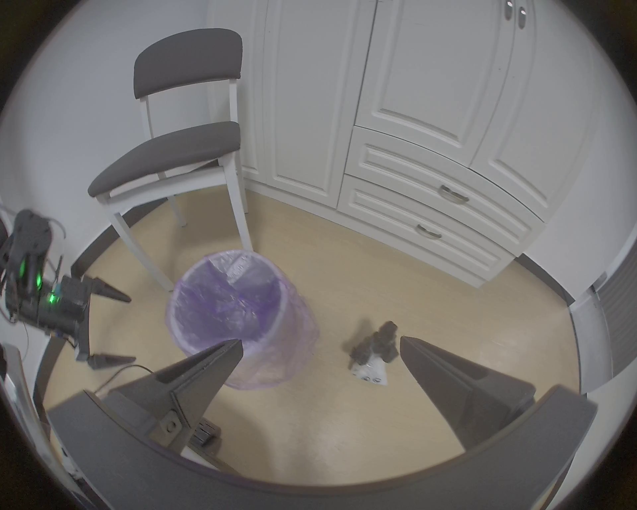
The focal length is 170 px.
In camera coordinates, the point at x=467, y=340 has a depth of 49.4 cm.
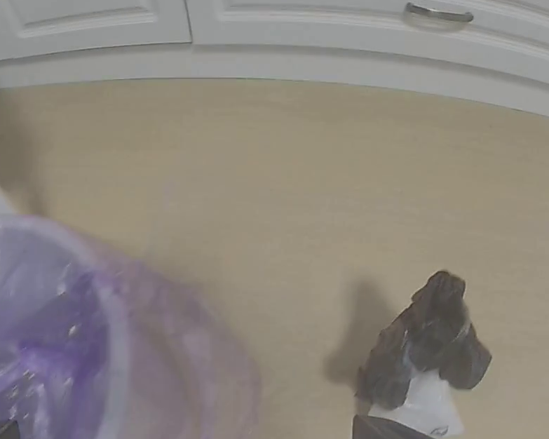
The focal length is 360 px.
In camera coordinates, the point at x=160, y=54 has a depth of 63.1 cm.
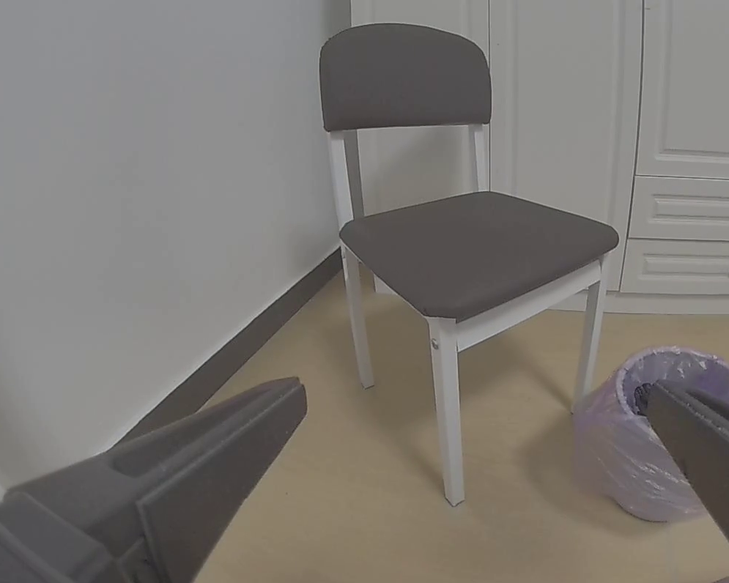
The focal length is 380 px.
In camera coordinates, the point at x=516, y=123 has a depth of 85.8 cm.
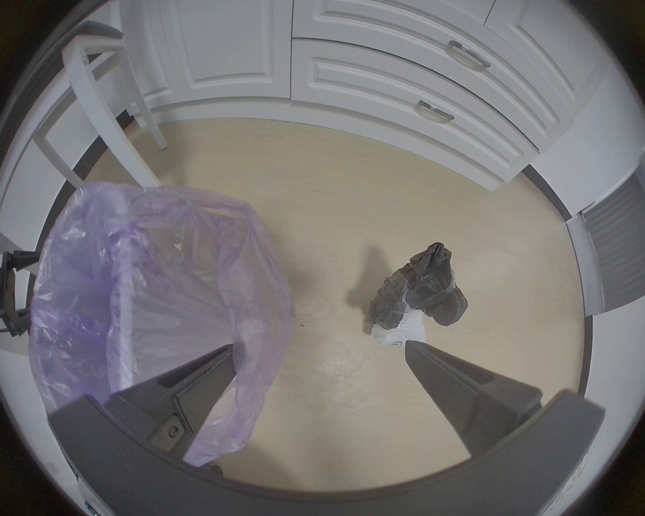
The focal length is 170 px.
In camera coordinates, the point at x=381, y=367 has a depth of 27.3 cm.
